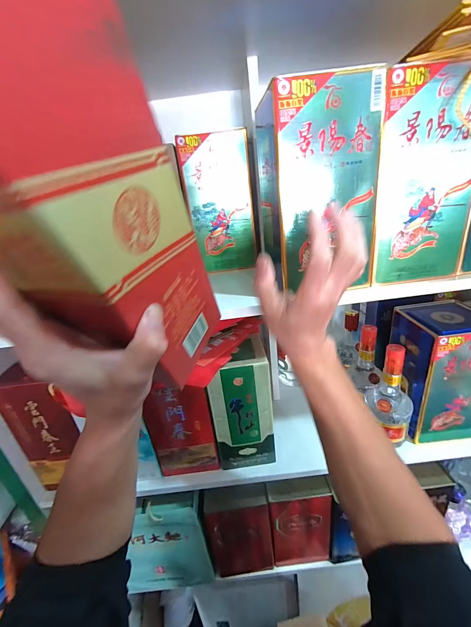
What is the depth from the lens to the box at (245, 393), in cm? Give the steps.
Edge pixels: (248, 337), (264, 464)
Physical span across the view: about 27.5 cm
Span in pixels = sqrt((264 - 248)^2 + (464 - 337)^2) = 128 px
Focal length: about 270 px
Depth = focal length * physical span / span in pixels = 270 * 27.5 / 128 = 58.0 cm
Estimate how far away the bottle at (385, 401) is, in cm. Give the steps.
Edge pixels: (386, 346), (400, 444)
Physical span across the view: about 21.8 cm
Span in pixels = sqrt((400 - 386)^2 + (444 - 346)^2) = 99 px
Depth = focal length * physical span / span in pixels = 270 * 21.8 / 99 = 59.5 cm
